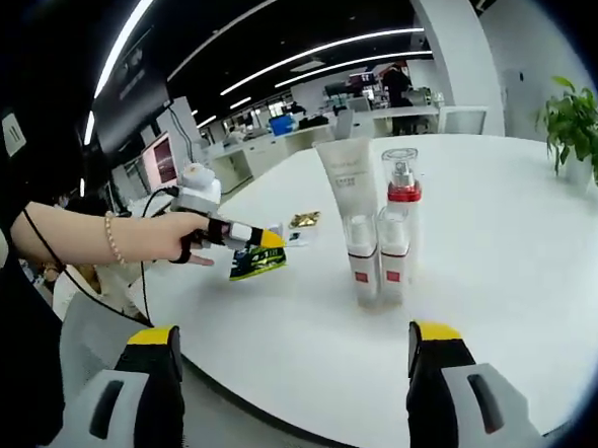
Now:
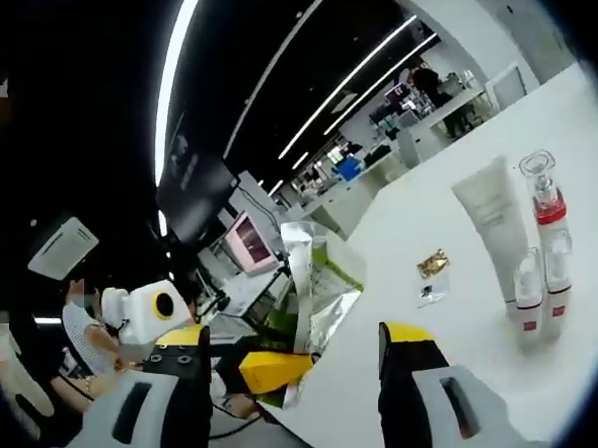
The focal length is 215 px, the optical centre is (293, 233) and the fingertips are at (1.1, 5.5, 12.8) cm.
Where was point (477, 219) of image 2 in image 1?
[332, 177]
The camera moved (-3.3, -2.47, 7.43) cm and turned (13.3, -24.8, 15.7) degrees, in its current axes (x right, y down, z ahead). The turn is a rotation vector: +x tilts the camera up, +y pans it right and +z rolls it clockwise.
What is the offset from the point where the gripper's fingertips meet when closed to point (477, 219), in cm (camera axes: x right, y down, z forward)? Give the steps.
In image 1: (332, 177)
Lens distortion: too large to triangulate
Depth: about 13.5 cm
Right of the camera: about 16.0 cm
Down from the camera: about -1.2 cm
From the fingertips = (right, down, depth) - fingertips = (16.0, -1.2, 13.5) - (1.1, 5.5, 12.8) = (14.9, -6.7, 0.7) cm
Between the fingers? no
